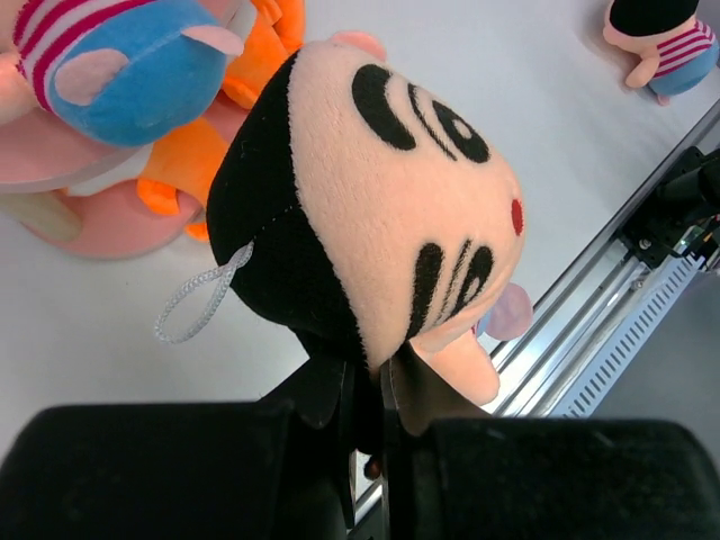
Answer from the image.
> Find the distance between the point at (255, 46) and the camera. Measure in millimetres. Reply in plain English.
Looking through the camera, the point at (255, 46) is about 389 millimetres away.
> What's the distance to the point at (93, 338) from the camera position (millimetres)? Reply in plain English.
Seen from the camera, the point at (93, 338) lies at a depth of 397 millimetres.
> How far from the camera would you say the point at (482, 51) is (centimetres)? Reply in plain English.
The camera sees the point at (482, 51) at a depth of 56.5 centimetres.
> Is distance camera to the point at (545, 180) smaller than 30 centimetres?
No.
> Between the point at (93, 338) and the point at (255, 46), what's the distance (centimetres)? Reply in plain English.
From the point at (93, 338) to the point at (255, 46) it is 30.1 centimetres.
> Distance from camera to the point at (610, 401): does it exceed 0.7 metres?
No.
